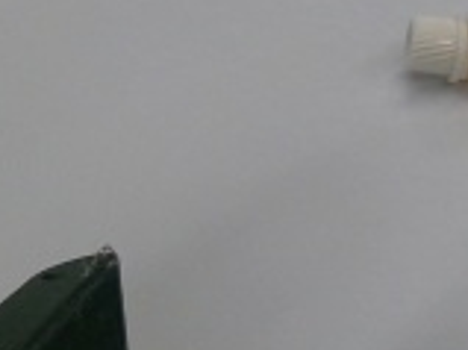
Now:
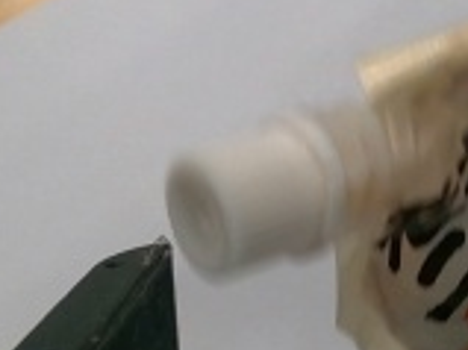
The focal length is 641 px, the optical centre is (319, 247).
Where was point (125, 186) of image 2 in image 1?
out of view
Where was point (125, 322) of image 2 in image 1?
on the gripper
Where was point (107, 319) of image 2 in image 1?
on the gripper
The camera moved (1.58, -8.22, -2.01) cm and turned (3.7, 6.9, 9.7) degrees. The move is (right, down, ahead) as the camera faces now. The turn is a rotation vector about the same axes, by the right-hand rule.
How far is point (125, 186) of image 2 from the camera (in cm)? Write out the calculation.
Same point in image 1: out of view, so can't triangulate
Depth: about 29.5 cm
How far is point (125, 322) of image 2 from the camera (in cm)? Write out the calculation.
Same point in image 1: it moves with the camera, so can't triangulate
Depth: about 8.0 cm
